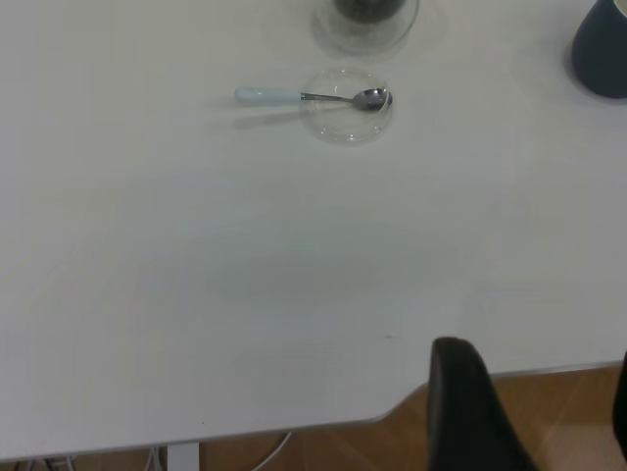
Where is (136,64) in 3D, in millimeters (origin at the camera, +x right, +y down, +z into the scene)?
(-178, -174, 588)

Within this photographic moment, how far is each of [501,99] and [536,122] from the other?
40 millimetres

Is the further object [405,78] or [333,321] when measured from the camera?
[405,78]

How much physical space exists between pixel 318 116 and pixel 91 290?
0.840ft

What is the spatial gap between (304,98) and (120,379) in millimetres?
302

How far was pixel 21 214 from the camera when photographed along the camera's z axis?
1.693 feet

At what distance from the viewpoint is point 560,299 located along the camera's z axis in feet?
1.633

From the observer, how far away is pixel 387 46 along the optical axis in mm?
607

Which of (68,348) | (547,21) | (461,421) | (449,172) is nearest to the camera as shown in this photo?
(461,421)

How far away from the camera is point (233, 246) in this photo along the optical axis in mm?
510

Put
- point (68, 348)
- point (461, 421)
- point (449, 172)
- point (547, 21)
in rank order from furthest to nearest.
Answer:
point (547, 21) > point (449, 172) > point (68, 348) > point (461, 421)

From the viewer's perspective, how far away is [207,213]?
523 mm

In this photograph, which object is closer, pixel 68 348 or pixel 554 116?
pixel 68 348

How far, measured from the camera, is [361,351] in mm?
475

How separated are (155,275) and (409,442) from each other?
2.751 feet

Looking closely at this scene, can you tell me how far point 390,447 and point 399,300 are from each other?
0.775m

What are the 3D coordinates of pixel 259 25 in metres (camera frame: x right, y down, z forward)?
(-0.062, -0.221, 0.614)

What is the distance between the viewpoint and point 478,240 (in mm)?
519

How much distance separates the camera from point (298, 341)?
47.7cm

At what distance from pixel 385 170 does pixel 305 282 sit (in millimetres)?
132

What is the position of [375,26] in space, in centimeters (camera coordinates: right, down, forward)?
(5.5, -21.4, 59.5)

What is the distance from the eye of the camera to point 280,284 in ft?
1.631

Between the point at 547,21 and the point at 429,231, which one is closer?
the point at 429,231
